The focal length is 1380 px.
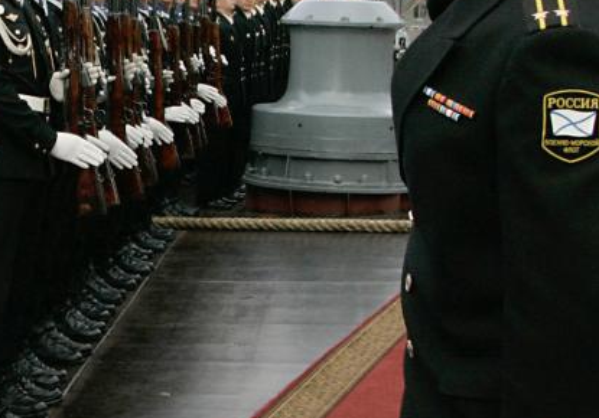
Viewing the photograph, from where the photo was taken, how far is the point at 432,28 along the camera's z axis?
2182 mm

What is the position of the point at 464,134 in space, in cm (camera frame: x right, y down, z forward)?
(24, -11, 201)

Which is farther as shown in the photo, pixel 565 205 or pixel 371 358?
pixel 371 358

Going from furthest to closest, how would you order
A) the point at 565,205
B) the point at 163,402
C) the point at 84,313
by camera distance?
1. the point at 84,313
2. the point at 163,402
3. the point at 565,205

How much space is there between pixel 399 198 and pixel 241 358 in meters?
4.65

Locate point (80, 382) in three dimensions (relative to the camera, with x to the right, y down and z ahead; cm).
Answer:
(-94, 75, 590)

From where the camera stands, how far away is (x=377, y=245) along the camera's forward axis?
376 inches

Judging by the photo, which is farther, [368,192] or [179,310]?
[368,192]

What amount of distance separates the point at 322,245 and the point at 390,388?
12.2 feet

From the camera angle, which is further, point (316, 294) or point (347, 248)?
point (347, 248)

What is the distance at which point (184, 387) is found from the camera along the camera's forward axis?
5.79 meters

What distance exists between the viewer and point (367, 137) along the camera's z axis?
1063 cm

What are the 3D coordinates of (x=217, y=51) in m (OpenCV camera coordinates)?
(-0.65, -1.25, 10.83)

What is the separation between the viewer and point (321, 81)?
10981 millimetres

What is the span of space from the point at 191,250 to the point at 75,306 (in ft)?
7.70

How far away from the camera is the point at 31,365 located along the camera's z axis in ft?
19.0

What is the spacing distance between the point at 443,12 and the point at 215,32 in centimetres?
869

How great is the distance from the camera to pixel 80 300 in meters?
7.14

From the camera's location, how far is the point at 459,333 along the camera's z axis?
81.7 inches

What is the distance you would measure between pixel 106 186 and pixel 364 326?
1.49m

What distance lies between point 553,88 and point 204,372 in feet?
14.1

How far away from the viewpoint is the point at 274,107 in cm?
1091

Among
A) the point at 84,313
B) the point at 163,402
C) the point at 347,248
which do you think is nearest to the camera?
the point at 163,402
